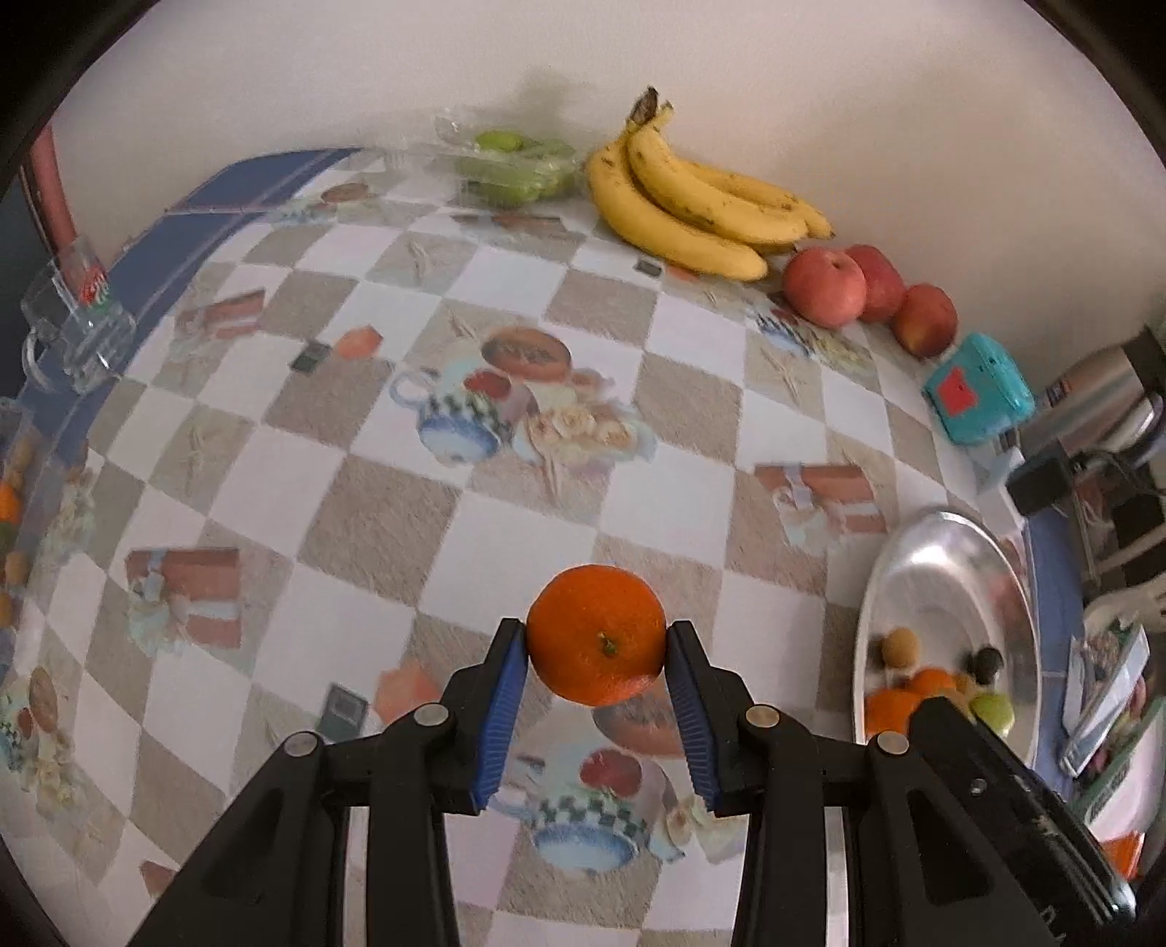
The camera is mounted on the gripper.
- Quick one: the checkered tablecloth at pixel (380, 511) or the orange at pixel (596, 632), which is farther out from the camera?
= checkered tablecloth
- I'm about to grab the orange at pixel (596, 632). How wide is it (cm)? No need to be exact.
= 4
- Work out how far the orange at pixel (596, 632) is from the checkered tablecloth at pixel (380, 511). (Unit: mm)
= 138
